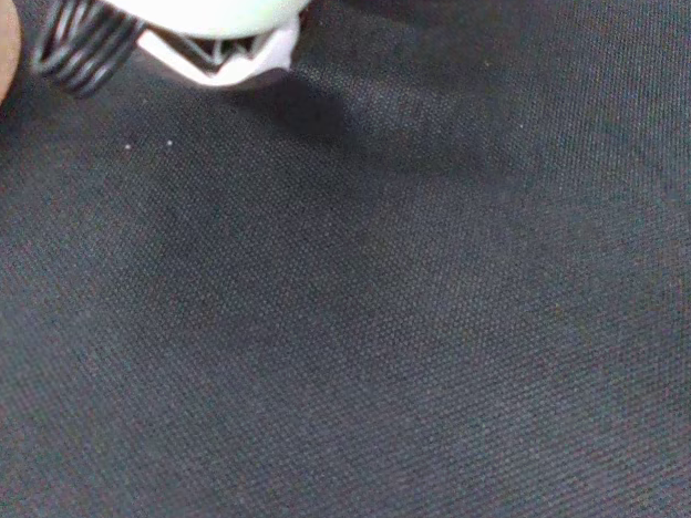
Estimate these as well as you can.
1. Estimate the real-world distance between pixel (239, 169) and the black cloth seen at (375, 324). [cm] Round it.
~4 centimetres
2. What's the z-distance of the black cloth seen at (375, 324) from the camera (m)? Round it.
~0.10 metres
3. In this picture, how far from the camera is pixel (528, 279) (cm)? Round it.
~11 centimetres
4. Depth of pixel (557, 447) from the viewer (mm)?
~93 millimetres
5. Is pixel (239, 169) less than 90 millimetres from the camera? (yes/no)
no
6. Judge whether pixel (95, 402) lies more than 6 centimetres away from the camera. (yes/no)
yes
